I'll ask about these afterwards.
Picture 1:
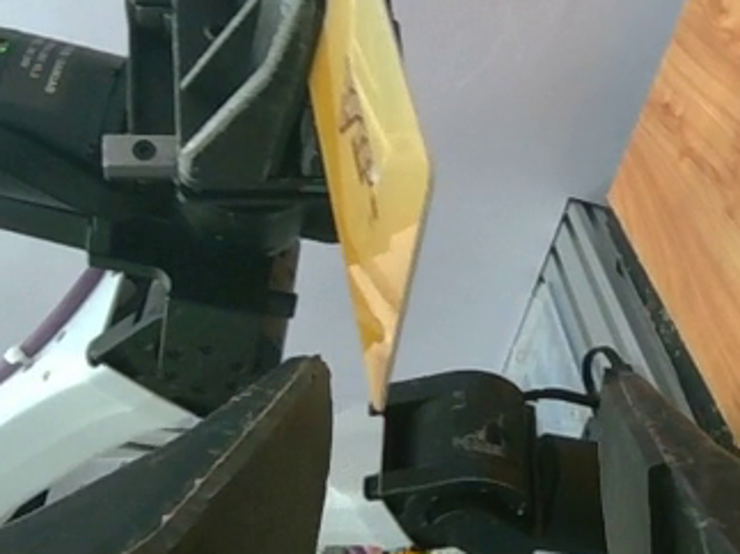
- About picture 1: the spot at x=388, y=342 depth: 0.15 m.
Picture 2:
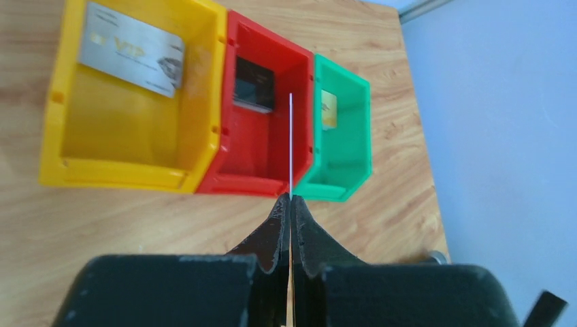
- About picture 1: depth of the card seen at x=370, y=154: 0.15 m.
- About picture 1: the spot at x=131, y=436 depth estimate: 0.45 m.
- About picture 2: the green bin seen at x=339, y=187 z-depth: 0.43 m.
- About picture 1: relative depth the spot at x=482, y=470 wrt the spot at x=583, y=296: -0.24 m.
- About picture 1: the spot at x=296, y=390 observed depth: 0.13 m.
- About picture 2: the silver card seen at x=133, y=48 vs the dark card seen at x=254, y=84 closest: The silver card.
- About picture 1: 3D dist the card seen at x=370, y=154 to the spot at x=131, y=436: 0.33 m.
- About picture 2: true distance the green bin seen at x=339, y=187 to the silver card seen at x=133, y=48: 0.30 m.
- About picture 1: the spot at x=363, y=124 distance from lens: 0.16 m.
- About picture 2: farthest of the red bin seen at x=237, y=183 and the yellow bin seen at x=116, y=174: The red bin.
